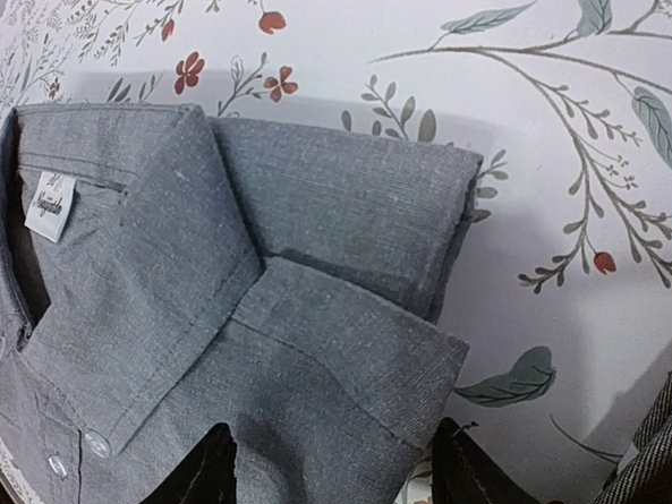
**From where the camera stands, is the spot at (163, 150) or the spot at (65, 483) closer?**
Pretty sure it's the spot at (163, 150).

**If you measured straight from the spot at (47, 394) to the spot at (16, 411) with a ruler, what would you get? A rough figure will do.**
5 centimeters or so.

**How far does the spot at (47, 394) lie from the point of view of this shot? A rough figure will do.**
Looks like 14 centimeters.

